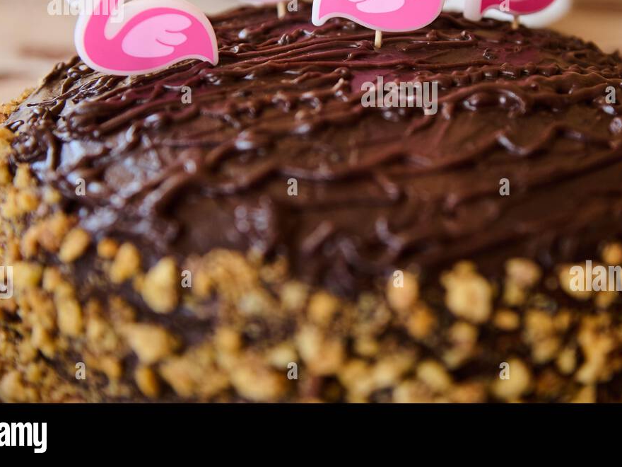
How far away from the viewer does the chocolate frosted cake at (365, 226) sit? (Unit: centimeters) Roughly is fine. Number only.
34
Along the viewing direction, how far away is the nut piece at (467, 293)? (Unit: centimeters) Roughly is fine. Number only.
33
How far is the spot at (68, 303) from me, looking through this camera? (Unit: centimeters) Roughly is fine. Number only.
35
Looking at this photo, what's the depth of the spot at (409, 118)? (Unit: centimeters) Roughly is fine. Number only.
37
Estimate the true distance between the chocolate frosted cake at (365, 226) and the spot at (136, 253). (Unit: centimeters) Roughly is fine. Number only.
6
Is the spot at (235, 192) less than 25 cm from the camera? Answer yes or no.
no
